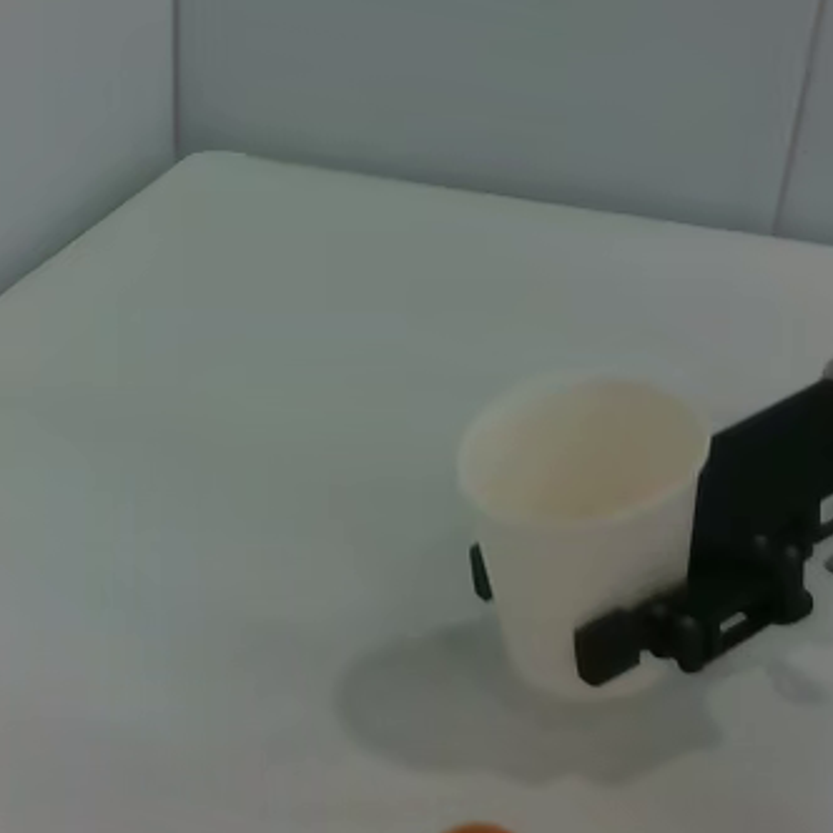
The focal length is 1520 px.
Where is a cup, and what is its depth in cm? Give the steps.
Pixel: (563, 505)
Edges: (543, 689), (595, 374)
Apparent size = sqrt((595 - 543)**2 + (689 - 374)**2) = 319 px
Actual size ~ 10.5 cm
Distance from the camera = focal length * actual size / apparent size = 1520 * 10.5 / 319 = 50.0 cm
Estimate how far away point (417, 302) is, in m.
0.819
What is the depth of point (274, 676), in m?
0.531
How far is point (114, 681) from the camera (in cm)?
52.4
